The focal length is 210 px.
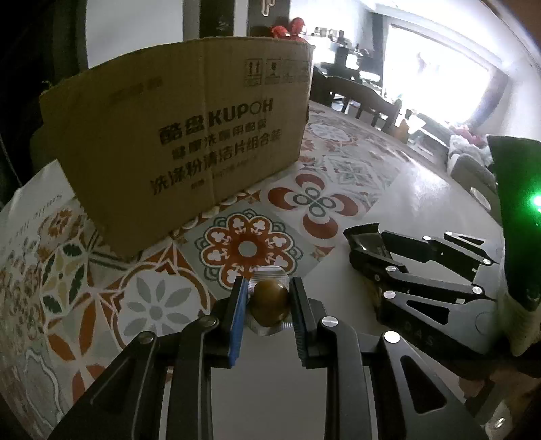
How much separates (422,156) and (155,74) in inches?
18.80

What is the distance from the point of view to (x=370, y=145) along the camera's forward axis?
0.323 metres

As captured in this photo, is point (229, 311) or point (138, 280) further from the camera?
point (138, 280)

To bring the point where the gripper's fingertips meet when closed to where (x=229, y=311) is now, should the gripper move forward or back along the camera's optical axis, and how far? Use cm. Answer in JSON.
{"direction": "back", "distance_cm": 4.7}

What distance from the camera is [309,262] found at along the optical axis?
0.164 metres

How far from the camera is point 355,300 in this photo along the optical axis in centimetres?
14.4

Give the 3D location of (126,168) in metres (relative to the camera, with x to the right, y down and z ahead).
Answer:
(-0.088, -0.038, 0.104)

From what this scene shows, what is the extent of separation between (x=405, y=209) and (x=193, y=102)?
0.251 metres

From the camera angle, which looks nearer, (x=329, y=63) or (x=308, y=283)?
(x=308, y=283)

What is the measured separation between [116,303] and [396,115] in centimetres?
71.7

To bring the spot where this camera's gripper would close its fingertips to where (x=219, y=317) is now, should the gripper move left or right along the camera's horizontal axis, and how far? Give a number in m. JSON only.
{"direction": "left", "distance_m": 0.021}

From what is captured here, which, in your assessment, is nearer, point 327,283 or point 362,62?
point 327,283

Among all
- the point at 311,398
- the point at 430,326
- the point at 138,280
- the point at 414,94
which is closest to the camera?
the point at 430,326

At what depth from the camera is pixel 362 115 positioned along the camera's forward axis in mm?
554

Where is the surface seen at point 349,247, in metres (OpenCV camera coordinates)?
(0.073, 0.015, 0.176)

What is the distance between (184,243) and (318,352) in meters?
0.141

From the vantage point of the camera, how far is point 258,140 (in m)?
0.177

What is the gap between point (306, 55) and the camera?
138 mm

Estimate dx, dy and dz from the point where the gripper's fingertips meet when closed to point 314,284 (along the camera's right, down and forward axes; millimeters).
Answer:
(36, 6, 22)

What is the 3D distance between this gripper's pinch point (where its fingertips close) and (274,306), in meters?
0.022

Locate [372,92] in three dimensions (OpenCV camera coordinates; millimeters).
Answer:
(314, -414, 465)

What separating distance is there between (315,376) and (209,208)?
165mm

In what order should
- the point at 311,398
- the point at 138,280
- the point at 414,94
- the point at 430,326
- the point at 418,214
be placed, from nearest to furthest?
the point at 430,326
the point at 311,398
the point at 138,280
the point at 418,214
the point at 414,94

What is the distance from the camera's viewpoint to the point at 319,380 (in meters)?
0.106

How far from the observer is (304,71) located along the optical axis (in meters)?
0.151

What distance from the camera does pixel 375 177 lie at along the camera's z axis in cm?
25.5

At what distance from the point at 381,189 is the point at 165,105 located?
0.252 metres
